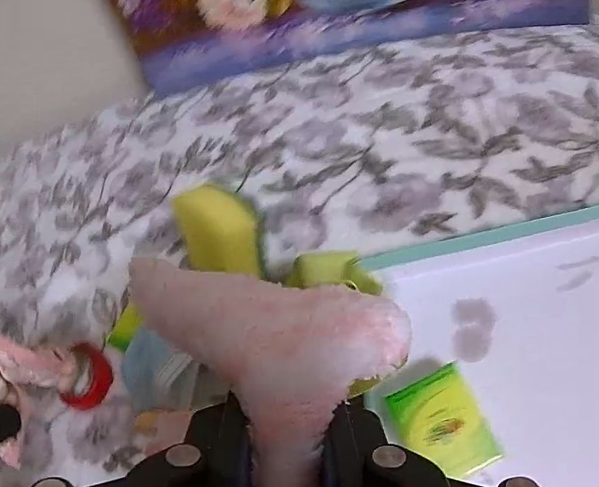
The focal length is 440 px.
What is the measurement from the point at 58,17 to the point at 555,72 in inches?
25.84

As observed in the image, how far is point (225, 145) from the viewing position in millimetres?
454

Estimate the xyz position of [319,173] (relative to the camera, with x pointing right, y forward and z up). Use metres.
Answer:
(0.018, 0.385, 0.062)

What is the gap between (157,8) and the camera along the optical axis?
47.1 cm

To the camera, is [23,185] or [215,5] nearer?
[215,5]

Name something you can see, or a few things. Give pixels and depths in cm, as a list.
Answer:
- green packet [443,418]: 21.4 cm
- red tape roll [98,375]: 31.1 cm
- fluffy pink cloth [272,332]: 10.9 cm

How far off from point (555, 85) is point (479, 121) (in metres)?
0.103

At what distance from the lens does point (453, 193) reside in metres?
0.331

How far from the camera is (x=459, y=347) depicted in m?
0.258

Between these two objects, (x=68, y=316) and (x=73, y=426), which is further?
(x=68, y=316)

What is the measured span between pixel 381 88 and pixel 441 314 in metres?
0.262

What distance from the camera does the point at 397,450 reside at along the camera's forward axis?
0.261ft

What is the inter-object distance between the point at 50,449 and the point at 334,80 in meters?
0.465

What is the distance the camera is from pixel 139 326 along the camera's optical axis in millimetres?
287

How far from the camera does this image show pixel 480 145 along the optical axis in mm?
352

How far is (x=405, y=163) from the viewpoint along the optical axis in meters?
0.363

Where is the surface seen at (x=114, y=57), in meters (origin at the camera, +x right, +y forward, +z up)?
(-0.274, 0.574, 0.282)

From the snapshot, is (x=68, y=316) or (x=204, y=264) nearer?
(x=204, y=264)
